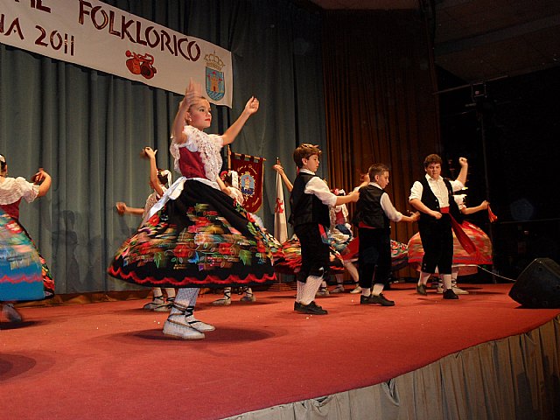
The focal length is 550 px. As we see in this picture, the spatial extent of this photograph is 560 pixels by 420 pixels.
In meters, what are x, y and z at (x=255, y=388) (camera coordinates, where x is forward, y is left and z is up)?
(1.67, 0.08, -0.54)

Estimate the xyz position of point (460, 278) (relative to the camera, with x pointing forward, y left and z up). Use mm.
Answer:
(10078, -3313, -1260)

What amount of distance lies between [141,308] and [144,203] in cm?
201

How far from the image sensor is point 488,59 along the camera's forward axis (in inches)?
416

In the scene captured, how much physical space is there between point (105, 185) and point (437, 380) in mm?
5038

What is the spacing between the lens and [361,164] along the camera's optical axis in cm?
959

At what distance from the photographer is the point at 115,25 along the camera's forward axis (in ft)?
20.9

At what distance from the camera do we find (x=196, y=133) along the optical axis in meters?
3.03

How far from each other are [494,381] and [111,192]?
487 centimetres

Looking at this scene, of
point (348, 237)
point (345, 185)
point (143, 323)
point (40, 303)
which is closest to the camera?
point (143, 323)

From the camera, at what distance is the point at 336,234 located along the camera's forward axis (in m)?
6.99

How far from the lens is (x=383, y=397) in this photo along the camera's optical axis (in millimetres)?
1804

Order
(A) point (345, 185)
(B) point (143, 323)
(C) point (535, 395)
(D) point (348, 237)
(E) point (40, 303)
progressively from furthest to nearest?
(A) point (345, 185), (D) point (348, 237), (E) point (40, 303), (B) point (143, 323), (C) point (535, 395)

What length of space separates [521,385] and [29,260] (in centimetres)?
234

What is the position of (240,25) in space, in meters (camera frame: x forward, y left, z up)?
(8.17, 0.59, 2.74)

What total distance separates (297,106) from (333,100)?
79 cm

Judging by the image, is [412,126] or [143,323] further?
[412,126]

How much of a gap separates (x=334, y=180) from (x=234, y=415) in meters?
8.04

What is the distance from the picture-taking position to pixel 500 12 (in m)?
9.17

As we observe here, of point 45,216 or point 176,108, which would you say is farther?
point 176,108

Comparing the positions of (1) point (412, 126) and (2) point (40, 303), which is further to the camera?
(1) point (412, 126)

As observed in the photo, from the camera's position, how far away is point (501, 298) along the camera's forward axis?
5.03 meters

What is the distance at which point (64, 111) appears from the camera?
593 cm
